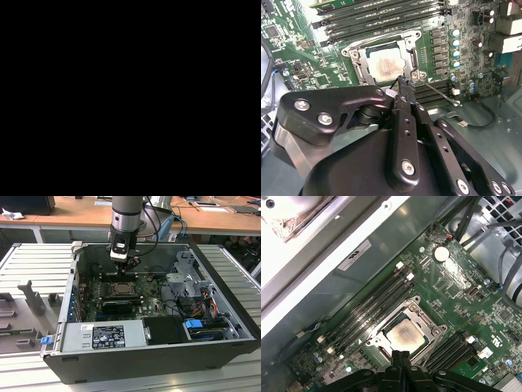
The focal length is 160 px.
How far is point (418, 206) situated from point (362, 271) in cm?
8.2

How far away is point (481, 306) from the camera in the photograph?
8.87 inches

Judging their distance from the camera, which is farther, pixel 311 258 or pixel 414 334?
pixel 414 334

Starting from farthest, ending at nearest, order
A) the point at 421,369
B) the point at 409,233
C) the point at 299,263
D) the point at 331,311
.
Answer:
the point at 331,311 → the point at 409,233 → the point at 421,369 → the point at 299,263

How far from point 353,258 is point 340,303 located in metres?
0.11

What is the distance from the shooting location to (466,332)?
8.36 inches

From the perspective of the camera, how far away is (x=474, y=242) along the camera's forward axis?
0.783 ft

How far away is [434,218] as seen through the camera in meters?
0.21

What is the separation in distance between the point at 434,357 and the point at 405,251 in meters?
0.15

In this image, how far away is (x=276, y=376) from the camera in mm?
185

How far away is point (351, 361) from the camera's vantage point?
0.23m

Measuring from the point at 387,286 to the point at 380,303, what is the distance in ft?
0.08

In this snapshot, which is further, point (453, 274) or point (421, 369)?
point (453, 274)

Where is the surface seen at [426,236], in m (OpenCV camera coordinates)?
(0.050, -0.083, 0.227)

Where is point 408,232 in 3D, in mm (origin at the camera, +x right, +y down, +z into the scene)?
(21, -72, 185)

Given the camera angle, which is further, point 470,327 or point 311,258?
point 470,327

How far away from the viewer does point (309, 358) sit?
23.8 centimetres

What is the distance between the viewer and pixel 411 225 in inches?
6.58

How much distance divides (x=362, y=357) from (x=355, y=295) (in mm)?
89

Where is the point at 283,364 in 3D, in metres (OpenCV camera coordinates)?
(-0.135, 0.087, 0.203)

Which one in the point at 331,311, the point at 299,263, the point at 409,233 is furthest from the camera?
the point at 331,311

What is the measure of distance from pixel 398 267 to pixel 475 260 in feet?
0.39

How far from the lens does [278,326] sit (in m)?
0.13
